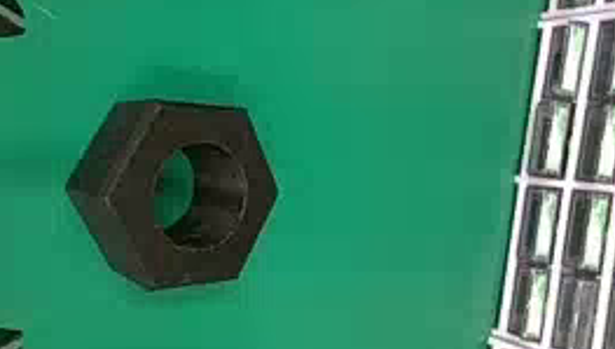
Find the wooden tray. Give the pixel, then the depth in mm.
not in frame
